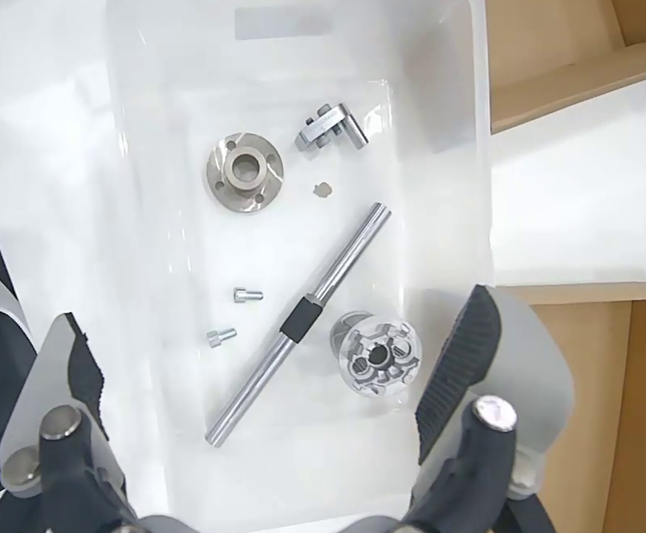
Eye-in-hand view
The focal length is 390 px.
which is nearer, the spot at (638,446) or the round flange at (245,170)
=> Closer: the round flange at (245,170)
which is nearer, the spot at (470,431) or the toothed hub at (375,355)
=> Closer: the spot at (470,431)
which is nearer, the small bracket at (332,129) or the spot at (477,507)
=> Closer: the spot at (477,507)
